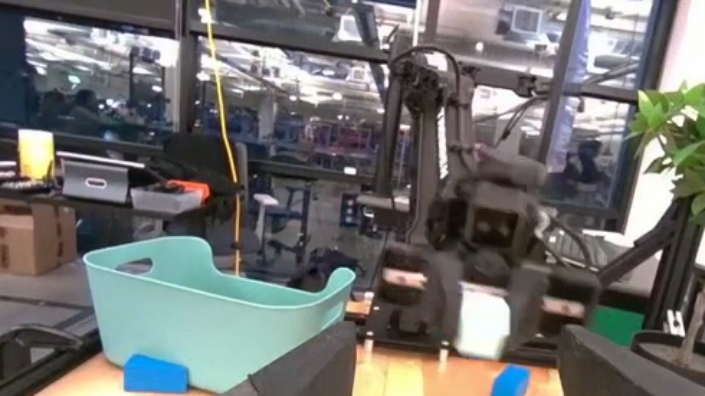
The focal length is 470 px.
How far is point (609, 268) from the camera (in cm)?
65.0
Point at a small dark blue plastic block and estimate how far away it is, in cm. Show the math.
Position in the image: (154, 375)
Endpoints: (124, 372), (187, 375)
Span in the image = sqrt((187 - 124)**2 + (375 - 372)**2) = 63 px
Actual span ~ 6.2 cm
Distance = focal length * actual span / span in the image = 470 * 6.2 / 63 = 46.3 cm
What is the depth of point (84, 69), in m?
3.112
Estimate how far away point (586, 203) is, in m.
3.471
